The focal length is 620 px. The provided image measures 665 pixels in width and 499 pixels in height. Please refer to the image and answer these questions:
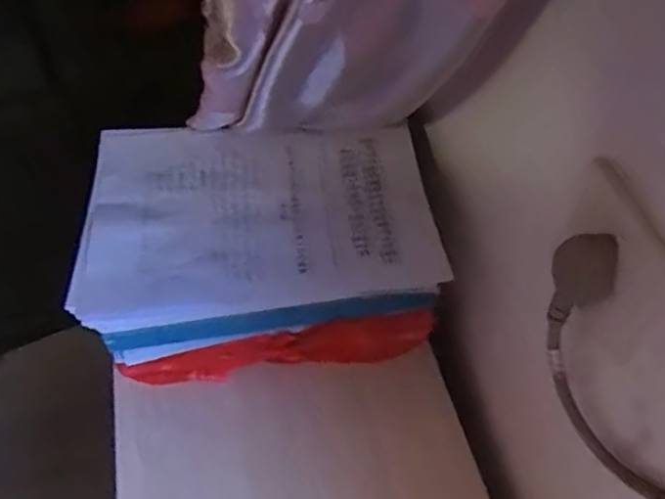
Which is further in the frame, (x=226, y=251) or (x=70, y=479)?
(x=70, y=479)

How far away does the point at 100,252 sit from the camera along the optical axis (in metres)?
0.543

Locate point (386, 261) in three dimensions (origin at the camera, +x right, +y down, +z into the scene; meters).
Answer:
(0.048, 0.011, 0.540)

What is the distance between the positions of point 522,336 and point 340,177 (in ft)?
0.730

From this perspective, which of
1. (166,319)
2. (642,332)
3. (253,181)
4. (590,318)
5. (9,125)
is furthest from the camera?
(9,125)

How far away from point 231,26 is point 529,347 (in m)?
0.364

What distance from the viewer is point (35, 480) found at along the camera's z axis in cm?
144.3

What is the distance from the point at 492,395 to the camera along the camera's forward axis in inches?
21.84

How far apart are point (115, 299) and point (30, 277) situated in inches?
36.53

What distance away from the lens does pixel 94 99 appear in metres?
1.076

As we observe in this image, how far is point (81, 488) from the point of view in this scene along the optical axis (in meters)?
1.420

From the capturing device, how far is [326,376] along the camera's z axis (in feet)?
2.025

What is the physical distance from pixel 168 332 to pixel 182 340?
2.0cm

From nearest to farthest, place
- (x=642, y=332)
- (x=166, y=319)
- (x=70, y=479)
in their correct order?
1. (x=642, y=332)
2. (x=166, y=319)
3. (x=70, y=479)

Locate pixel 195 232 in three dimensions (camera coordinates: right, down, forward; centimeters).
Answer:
(-12.1, -1.5, 55.9)

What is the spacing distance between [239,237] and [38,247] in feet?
2.856

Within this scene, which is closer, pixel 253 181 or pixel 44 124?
pixel 253 181

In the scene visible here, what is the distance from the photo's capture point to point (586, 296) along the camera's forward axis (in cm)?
36.7

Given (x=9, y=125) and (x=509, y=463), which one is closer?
(x=509, y=463)

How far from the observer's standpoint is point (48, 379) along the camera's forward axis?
1.543m

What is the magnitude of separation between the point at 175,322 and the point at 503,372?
0.291m

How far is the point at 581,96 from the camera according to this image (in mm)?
406

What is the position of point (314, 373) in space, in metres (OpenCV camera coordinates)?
(-0.018, 0.123, 0.617)
